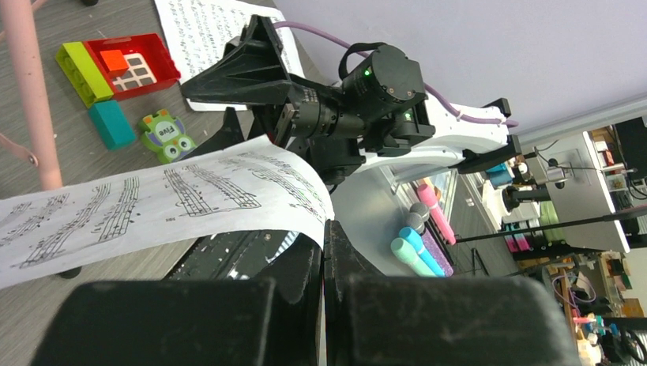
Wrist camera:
Depth-wise, pixel (462, 128) exceeds pixel (290, 281) by 38.1 cm.
Of the two, pixel (118, 93) and pixel (443, 206), the one nearest the camera is pixel (118, 93).
Seen from the camera, pixel (588, 114) lies at a depth of 63.5 cm.
A string stretched from pixel (588, 114) to pixel (443, 206) would measure 51.8 cm.
